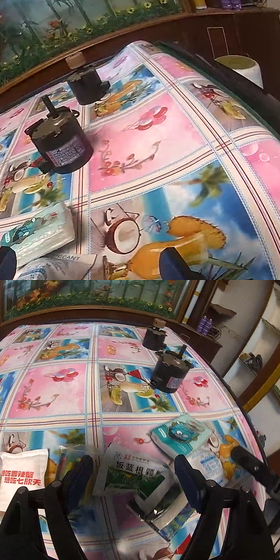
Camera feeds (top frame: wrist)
* **the tissue pack at (41, 233) distance from viewpoint (centimeters):** 14.7
* **depth at the point at (17, 133) (centimeters):** 42.0
* **depth to the point at (228, 205) (centimeters):** 15.6
* **the point at (156, 35) depth from viewpoint (centimeters):** 122.8
* **sensor-to-point at (231, 221) distance (centimeters):** 14.6
* **distance camera to the point at (20, 210) (centimeters):** 22.5
* **measured distance the tissue pack at (41, 233) to the point at (17, 133) (centimeters):** 34.0
* **distance from camera to the point at (50, 212) (centimeters):** 18.3
